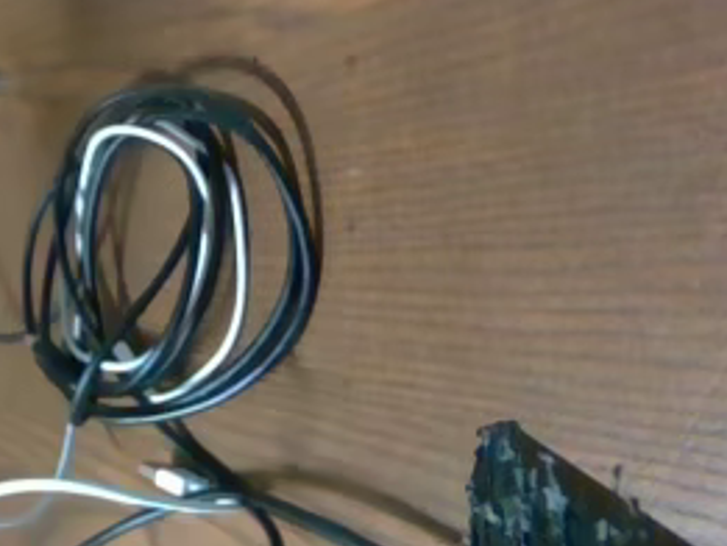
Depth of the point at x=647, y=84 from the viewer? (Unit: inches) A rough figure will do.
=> 9 in
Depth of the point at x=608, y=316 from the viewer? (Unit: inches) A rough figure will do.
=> 9 in
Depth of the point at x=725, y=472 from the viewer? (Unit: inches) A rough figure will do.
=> 8 in
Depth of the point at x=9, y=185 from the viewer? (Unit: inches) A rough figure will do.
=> 19 in
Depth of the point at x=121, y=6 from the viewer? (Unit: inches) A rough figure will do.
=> 15 in
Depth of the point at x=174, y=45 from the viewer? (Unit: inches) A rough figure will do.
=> 14 in
